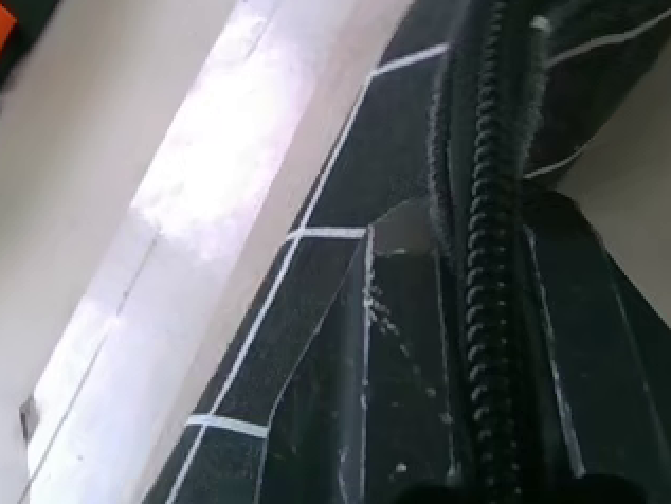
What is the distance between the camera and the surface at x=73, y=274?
241 millimeters
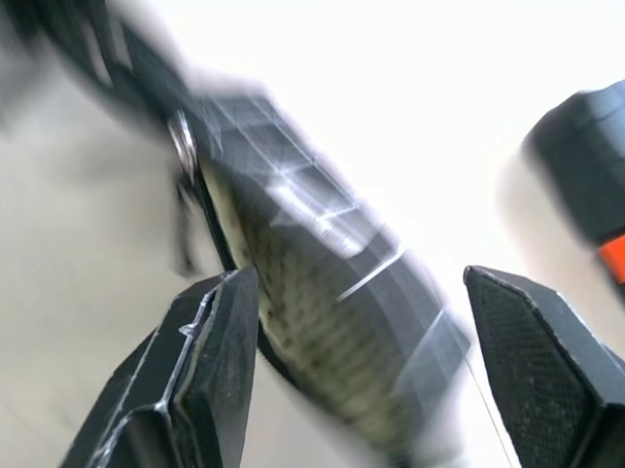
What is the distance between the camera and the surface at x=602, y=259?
284 millimeters
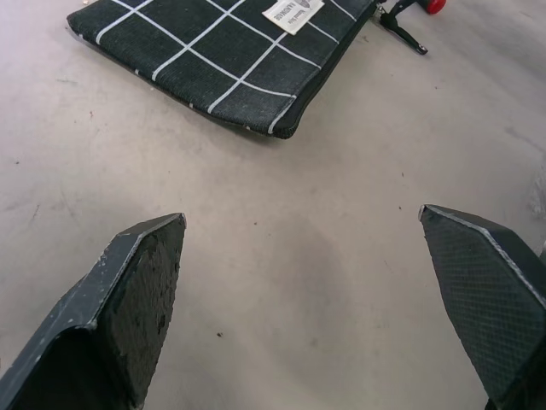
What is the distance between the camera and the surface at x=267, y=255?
130 millimeters
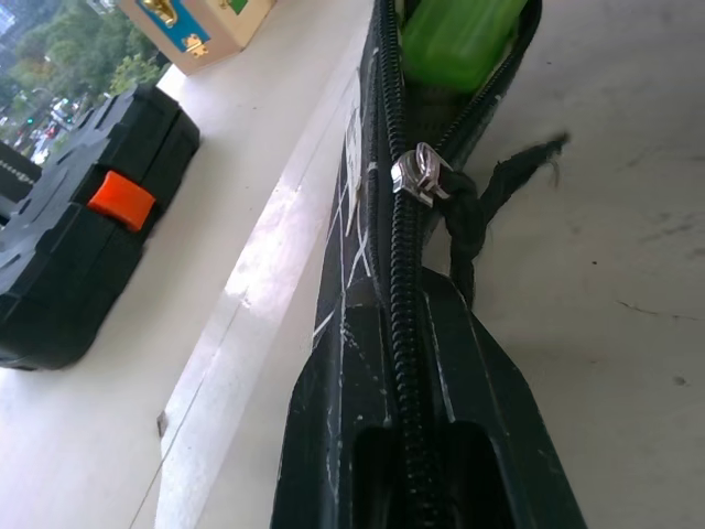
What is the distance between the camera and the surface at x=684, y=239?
123 millimeters
